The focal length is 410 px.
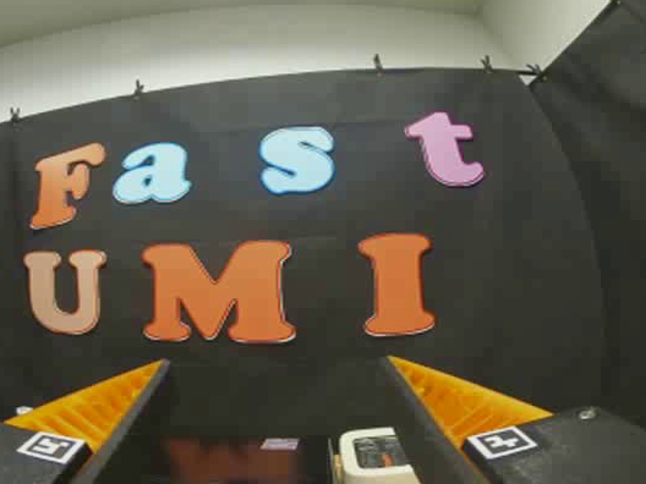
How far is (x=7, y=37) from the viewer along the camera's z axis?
1638mm

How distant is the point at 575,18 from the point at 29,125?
264.5cm

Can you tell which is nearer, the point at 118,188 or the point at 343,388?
the point at 343,388

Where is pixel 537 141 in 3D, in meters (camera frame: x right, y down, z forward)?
(0.566, -0.337, 0.907)

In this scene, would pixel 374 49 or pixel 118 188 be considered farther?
pixel 374 49

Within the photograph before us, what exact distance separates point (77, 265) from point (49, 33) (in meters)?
2.572

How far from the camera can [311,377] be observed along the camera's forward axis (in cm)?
70.7

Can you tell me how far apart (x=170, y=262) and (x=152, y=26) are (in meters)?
2.287

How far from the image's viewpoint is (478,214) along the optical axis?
2.718 feet

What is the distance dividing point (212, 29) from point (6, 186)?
72.95 inches

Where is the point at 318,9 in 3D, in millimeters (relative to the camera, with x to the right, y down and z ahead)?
(17, -2032, 2108)

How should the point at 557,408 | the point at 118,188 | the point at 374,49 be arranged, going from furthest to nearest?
1. the point at 374,49
2. the point at 118,188
3. the point at 557,408

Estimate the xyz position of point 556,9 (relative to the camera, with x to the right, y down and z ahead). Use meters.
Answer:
(1.433, -1.761, 1.500)

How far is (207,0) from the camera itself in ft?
6.338

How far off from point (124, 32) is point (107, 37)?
11.8 centimetres

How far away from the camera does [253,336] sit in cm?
73.2

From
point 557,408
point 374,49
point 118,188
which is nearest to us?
point 557,408

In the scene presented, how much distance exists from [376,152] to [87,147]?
742 mm

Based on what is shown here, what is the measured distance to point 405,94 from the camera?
96.2 centimetres

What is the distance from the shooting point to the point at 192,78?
1.812 meters

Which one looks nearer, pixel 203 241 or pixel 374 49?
pixel 203 241

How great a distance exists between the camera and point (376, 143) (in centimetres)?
89.0

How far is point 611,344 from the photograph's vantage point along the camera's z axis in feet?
2.272
